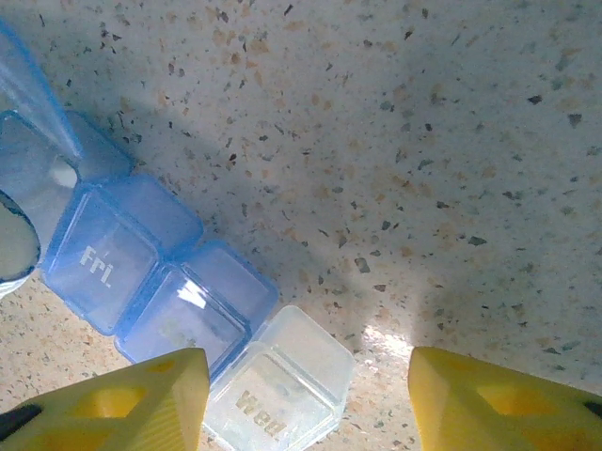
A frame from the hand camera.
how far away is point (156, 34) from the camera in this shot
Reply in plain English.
From the lens, point (156, 34) is about 9.5 cm away.

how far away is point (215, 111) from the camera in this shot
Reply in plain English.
From the lens, point (215, 111) is about 9.6 cm away.

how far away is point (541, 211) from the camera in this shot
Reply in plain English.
From the lens, point (541, 211) is about 8.0 cm away.

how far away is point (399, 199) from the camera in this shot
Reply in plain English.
From the lens, point (399, 199) is about 8.9 cm away.

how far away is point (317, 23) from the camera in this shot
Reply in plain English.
From the lens, point (317, 23) is about 8.2 cm away.

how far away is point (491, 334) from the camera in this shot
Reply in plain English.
From the lens, point (491, 334) is about 9.2 cm away.

